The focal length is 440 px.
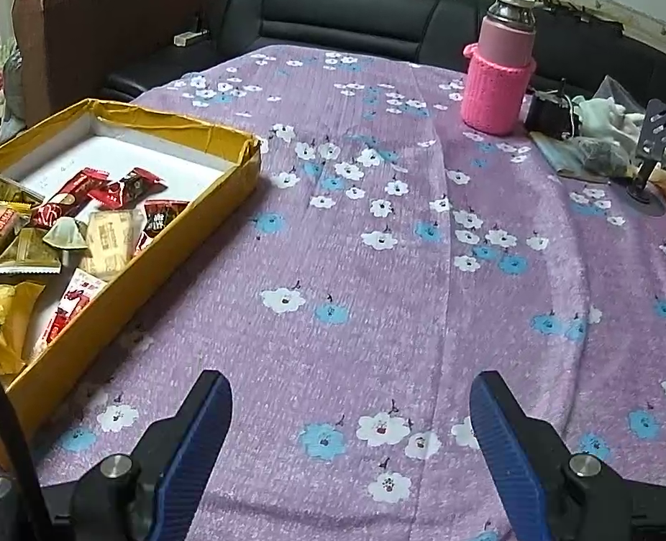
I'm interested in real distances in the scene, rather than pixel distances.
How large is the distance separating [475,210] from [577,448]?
0.749ft

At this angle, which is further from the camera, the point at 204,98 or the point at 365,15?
the point at 365,15

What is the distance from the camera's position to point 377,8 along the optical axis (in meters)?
1.33

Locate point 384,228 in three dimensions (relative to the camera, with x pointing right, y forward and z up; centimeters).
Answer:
(4.0, 34.4, 3.3)

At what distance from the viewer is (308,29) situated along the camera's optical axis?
1418mm

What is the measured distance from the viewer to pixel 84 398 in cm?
20.7

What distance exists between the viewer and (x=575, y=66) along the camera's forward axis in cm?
121.4

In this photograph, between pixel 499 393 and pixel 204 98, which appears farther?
pixel 204 98

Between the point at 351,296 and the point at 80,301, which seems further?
the point at 351,296

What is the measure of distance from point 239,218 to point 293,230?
0.04 metres

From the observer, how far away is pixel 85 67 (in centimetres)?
115.8

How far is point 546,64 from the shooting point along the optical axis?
4.075 feet

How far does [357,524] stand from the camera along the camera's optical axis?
176 millimetres

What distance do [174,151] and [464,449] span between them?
35.2cm

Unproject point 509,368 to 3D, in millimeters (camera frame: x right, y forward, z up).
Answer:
(107, 250, -60)

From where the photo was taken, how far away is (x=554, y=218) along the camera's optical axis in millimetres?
361

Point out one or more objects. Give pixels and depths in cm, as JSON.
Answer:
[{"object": "purple floral desk", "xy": [427, 279], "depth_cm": 30.5}]

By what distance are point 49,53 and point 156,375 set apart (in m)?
1.29
